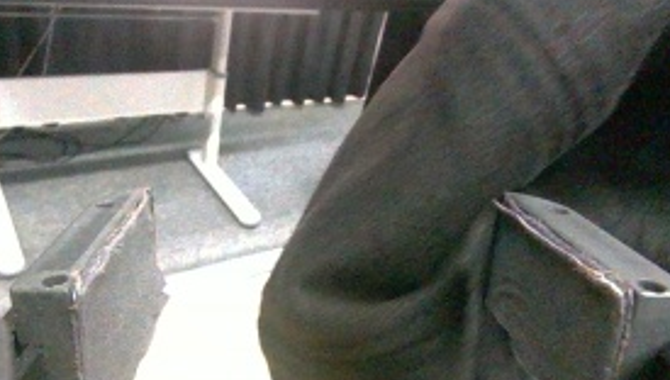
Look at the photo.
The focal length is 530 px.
**Question:** Need depth of the point at (235, 105) from the camera.
1. 4 feet 2. 2 feet 3. 8 feet
**Answer:** 3.

**Question:** the depth at the point at (6, 154)?
1. 3 feet 2. 1 foot 3. 6 feet 4. 11 feet
**Answer:** 3.

**Question:** Find the depth of the point at (235, 98).
1. 8 feet 2. 5 feet
**Answer:** 1.

**Question:** Compute the depth of the point at (152, 142) in camera coordinates.
1. 7 feet 2. 4 feet
**Answer:** 1.

**Question:** How much deeper does the point at (242, 86) sit in the image than the point at (176, 54)?
1. 1 foot 2. 2 feet
**Answer:** 1.

**Question:** More than 2 feet between the camera and the point at (325, 3)?
1. No 2. Yes
**Answer:** 2.

